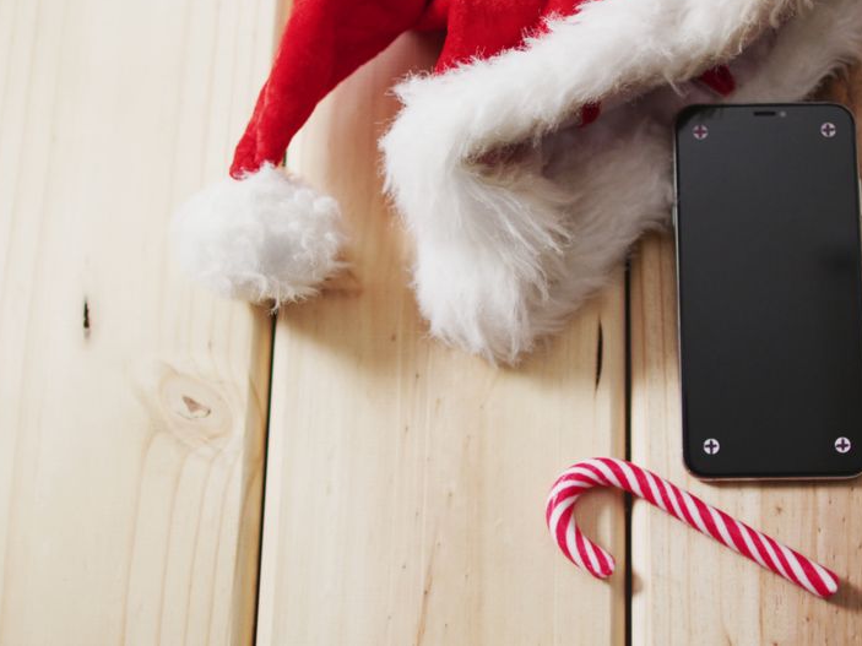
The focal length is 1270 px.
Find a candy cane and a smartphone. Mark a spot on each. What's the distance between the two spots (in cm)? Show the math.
Candy cane: at (677, 510), depth ~ 50.7 cm
Smartphone: at (771, 292), depth ~ 52.0 cm
Difference across the image ~ 9.6 cm
Depth difference = 52.0 - 50.7 = 1.3 cm
Straight-line distance = sqrt(difference across the image**2 + depth difference**2) = sqrt(9.6**2 + 1.3**2) = 9.7 cm
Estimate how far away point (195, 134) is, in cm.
55.4
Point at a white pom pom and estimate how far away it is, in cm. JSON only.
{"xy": [259, 237], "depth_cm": 50.0}
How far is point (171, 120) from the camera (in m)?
0.556
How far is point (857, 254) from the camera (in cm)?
52.0
